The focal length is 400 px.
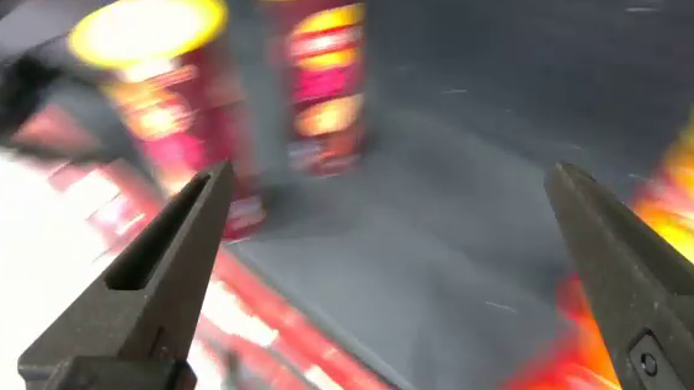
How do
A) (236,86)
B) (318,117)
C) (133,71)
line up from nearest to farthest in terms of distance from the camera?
(133,71), (318,117), (236,86)

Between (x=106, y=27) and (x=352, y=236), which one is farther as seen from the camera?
(x=352, y=236)

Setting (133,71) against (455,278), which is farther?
(455,278)

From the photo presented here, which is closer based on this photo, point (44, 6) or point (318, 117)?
point (318, 117)

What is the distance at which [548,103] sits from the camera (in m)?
0.40

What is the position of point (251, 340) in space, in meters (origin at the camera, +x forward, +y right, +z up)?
(0.344, -0.080, -0.123)

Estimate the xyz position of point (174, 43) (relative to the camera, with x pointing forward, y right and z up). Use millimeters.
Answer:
(212, -91, 80)

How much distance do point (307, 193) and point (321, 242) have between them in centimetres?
6.4

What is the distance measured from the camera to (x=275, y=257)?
376 millimetres

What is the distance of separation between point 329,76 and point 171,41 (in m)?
0.14

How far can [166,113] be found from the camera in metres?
0.23

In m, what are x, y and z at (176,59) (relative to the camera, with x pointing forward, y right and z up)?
(0.213, -0.090, 0.071)

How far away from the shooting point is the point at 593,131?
385 millimetres

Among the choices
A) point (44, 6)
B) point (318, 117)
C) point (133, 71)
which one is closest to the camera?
point (133, 71)

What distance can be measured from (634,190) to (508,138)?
13.1 cm

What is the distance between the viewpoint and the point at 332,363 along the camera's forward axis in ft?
1.07

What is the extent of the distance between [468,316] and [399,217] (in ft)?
0.38

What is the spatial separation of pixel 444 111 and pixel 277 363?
1.069ft

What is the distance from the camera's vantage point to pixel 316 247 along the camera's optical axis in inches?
15.06

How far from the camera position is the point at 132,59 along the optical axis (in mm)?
205

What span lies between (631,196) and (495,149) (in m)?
0.14

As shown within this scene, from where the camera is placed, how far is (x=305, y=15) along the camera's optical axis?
0.919ft

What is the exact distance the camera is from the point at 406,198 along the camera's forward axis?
0.42 m
